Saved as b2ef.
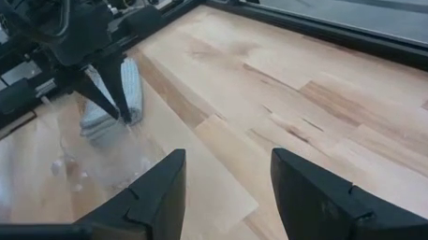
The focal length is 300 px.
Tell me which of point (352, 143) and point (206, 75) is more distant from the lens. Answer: point (206, 75)
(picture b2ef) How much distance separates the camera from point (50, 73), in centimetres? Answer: 31.0
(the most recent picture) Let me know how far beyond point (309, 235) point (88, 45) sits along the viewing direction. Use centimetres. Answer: 18.1
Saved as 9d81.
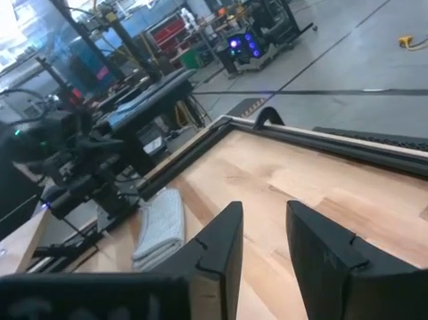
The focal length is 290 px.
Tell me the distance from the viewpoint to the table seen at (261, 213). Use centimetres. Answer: 44.5
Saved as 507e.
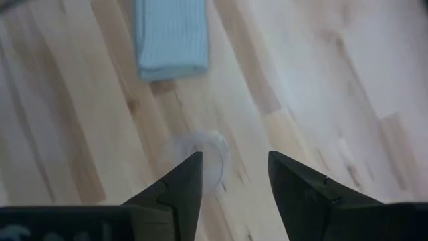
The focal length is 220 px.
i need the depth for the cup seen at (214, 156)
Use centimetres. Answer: 30.6
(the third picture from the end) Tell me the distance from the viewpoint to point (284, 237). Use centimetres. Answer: 25.7
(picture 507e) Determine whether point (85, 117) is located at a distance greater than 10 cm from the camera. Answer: yes
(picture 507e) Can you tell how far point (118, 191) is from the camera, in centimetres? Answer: 33.2
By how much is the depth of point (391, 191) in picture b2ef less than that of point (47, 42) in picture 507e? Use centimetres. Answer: 9.9
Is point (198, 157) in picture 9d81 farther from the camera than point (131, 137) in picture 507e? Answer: yes
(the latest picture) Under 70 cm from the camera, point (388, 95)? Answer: yes
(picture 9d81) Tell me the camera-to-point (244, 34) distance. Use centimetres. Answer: 447.1
